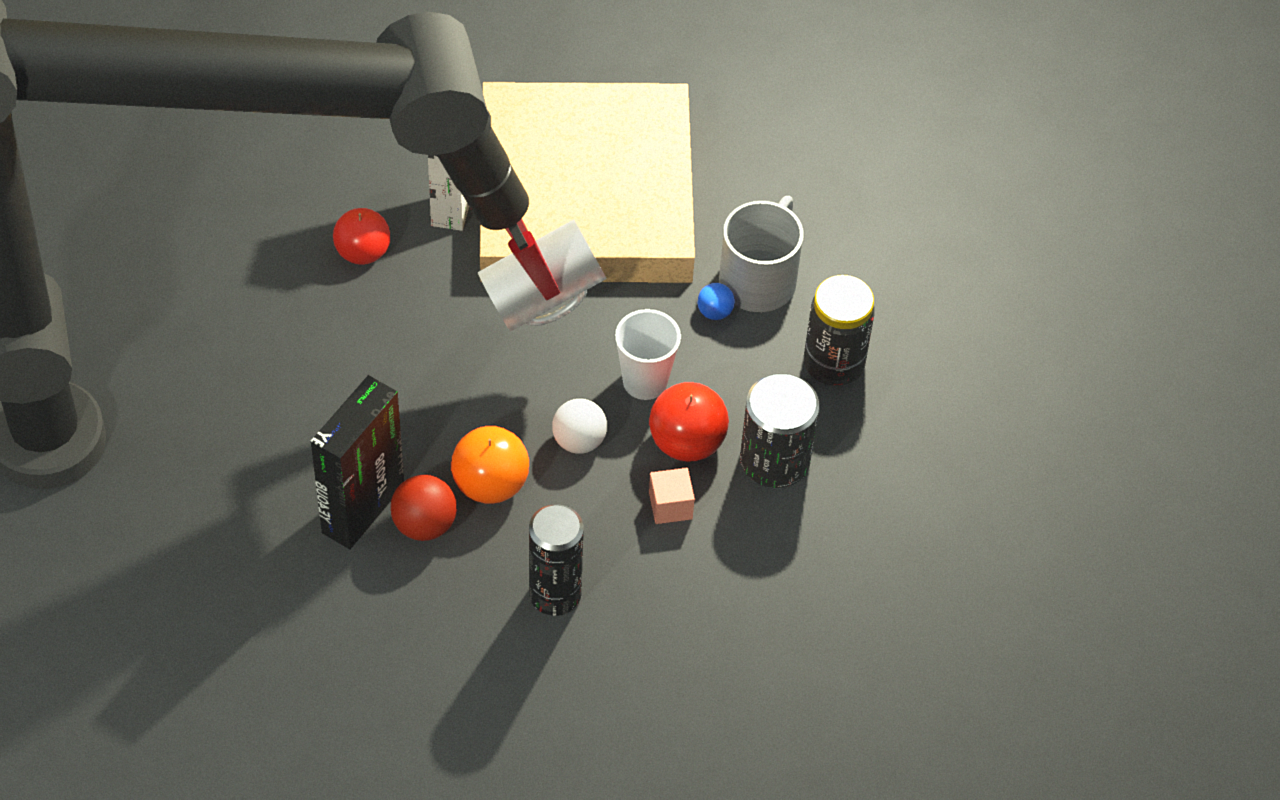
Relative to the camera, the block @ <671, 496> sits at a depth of 9.0 feet.
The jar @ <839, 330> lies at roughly 9.1 feet from the camera.
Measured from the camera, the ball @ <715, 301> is 9.4 feet away.
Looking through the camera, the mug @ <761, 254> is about 9.7 feet away.
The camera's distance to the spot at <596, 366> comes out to 9.4 feet.
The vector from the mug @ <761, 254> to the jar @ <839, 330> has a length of 0.7 feet.
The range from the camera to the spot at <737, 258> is 9.4 feet.
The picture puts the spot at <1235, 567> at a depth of 9.0 feet.
